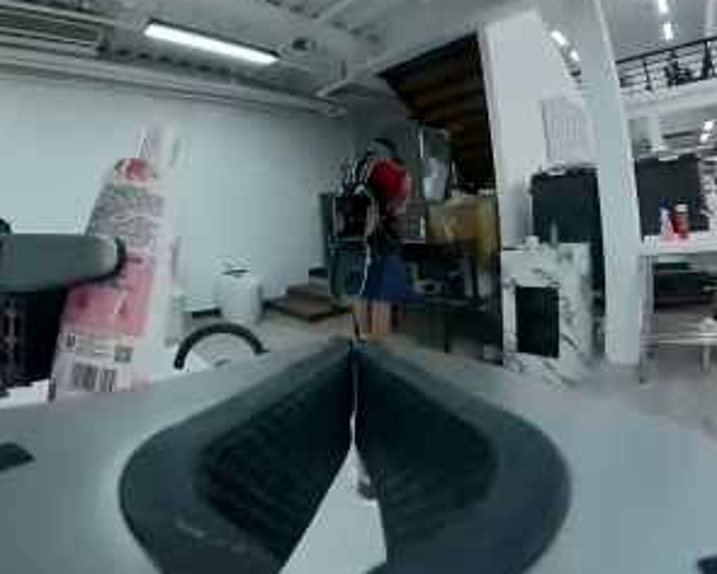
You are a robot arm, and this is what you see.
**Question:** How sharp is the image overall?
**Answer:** The image is rather soft and low in resolution, with blurry fine details.

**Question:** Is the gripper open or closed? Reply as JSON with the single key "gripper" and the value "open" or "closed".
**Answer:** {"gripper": "closed"}

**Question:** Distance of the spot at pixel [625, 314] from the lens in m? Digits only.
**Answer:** 2.20

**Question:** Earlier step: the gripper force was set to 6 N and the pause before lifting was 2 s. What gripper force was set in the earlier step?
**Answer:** 6 N

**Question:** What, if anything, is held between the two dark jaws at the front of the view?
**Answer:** Nothing visible

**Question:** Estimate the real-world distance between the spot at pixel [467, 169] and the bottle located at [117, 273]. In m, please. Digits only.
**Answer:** 4.68

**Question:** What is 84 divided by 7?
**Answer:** 12

